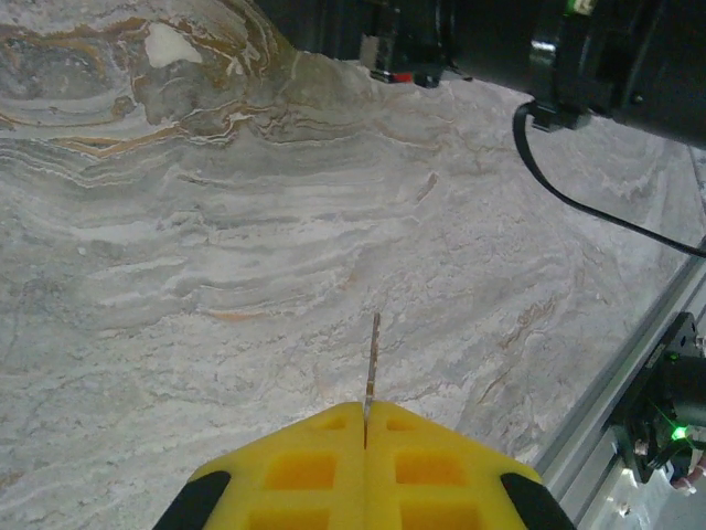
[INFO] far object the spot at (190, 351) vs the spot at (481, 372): spot at (481, 372)
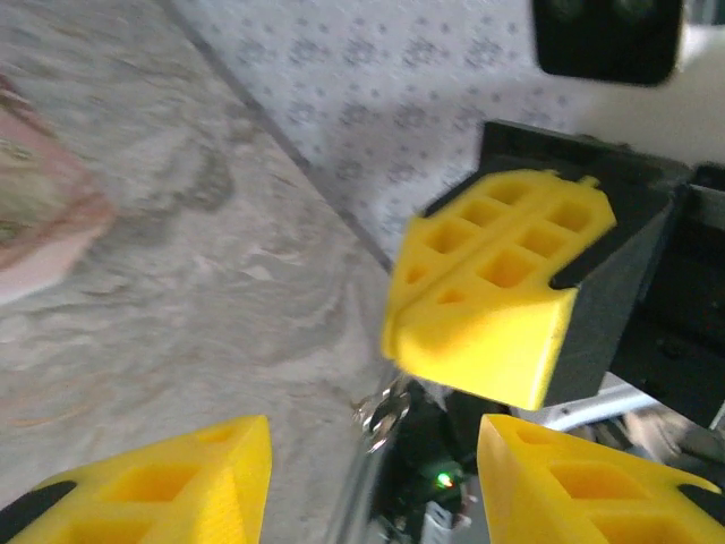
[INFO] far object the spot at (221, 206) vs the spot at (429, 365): spot at (221, 206)
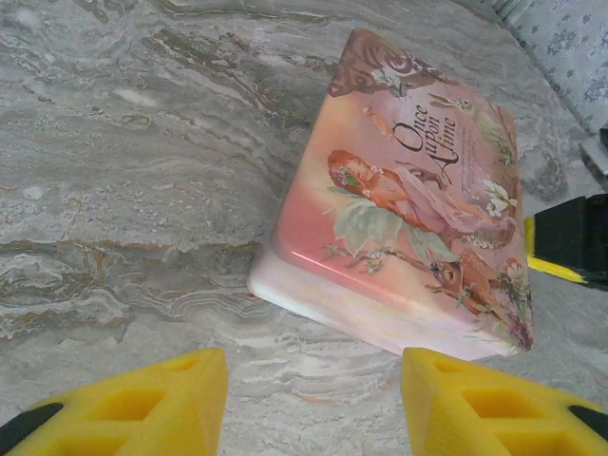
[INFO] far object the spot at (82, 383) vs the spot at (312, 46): spot at (312, 46)
